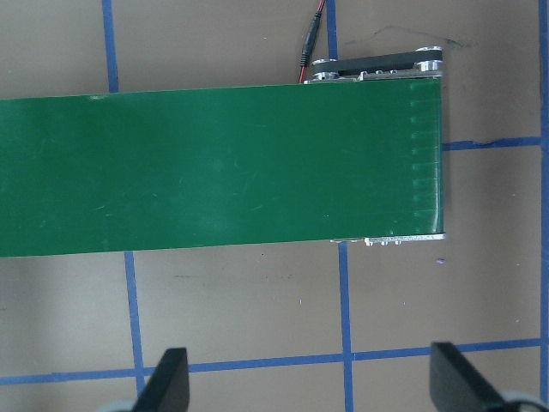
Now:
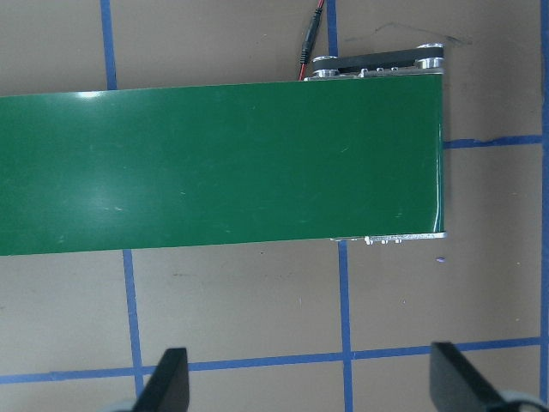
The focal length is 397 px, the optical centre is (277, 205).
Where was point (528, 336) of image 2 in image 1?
[528, 338]
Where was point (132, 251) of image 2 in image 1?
[133, 253]
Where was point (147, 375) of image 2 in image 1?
[148, 376]
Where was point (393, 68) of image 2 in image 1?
[392, 70]
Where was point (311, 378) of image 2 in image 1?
[312, 380]
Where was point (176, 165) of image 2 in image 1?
[177, 167]
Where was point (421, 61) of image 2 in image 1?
[420, 64]
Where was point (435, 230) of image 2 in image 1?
[434, 231]
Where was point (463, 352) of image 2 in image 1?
[464, 353]
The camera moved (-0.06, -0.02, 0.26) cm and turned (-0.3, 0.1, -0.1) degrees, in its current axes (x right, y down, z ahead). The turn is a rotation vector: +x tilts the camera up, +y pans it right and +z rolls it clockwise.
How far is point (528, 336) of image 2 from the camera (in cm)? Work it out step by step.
Same point in image 1: (528, 338)
Lens distortion: small
Without the rotation = (528, 338) rotated by (0.3, -0.1, 0.1) degrees = (526, 336)
Disparity in x = 526 − 528 = -2 px, too small to triangulate
Depth ≈ 47.6 cm
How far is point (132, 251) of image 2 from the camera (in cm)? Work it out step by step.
Same point in image 1: (133, 253)
Lens distortion: small
Without the rotation = (133, 253) rotated by (0.3, -0.1, 0.1) degrees = (132, 251)
Disparity in x = 132 − 132 = 0 px, too small to triangulate
Depth ≈ 45.2 cm
